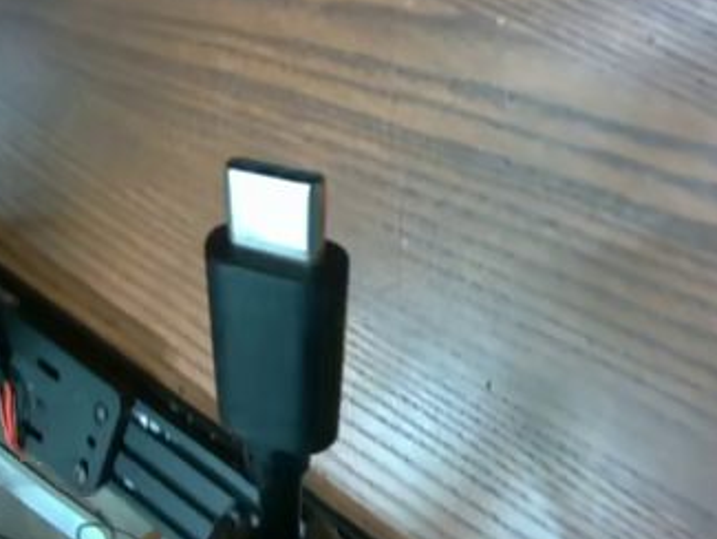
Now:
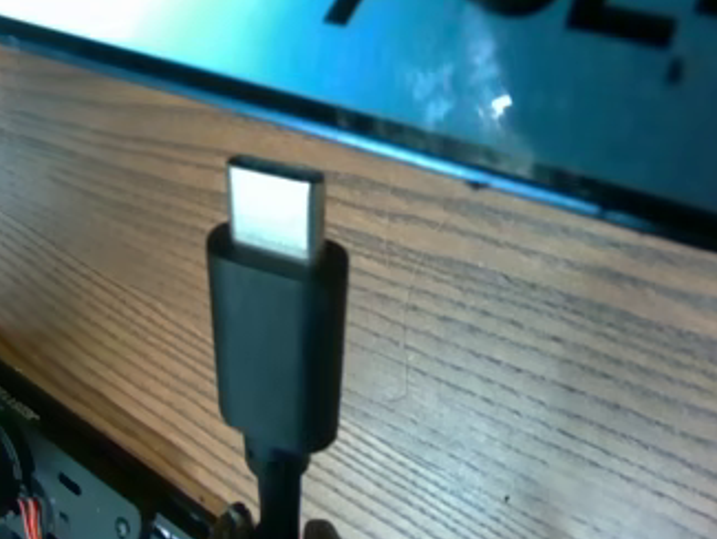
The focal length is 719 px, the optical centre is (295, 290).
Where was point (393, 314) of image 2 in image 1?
[390, 199]
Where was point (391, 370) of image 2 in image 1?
[385, 256]
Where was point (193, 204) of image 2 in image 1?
[191, 83]
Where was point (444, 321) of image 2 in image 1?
[440, 205]
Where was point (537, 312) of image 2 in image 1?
[534, 197]
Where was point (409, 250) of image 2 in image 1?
[410, 133]
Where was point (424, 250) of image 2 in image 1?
[425, 133]
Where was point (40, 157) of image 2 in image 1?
[31, 32]
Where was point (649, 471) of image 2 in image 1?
[631, 357]
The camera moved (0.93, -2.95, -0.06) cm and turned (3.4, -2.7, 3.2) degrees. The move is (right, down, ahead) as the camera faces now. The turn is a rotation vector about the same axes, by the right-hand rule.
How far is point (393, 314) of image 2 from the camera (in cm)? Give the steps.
Same point in image 1: (390, 199)
Lens distortion: small
With the camera's turn undone = (390, 199) rotated by (-3.4, 2.7, -3.2) degrees = (420, 235)
Shift in y = 235 - 314 = -79 px
Pixels from centre = 235 - 290 = -55 px
Depth = (focal length * move down - pixels from centre * move ahead) / shift = (719 * (-2.95) - (-55) * (-0.06)) / (-79) = (-2121.05 - 3.3) / (-79) = -2124.35 / (-79) = 26.9 cm
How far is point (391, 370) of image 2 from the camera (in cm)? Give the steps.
Same point in image 1: (385, 256)
Lens distortion: small
With the camera's turn undone = (385, 256) rotated by (-3.4, 2.7, -3.2) degrees = (419, 293)
Shift in y = 293 - 370 = -77 px
Pixels from centre = 293 - 290 = 3 px
Depth = (focal length * move down - pixels from centre * move ahead) / shift = (719 * (-2.95) - 3 * (-0.06)) / (-77) = (-2121.05 - (-0.18)) / (-77) = -2120.87 / (-77) = 27.5 cm
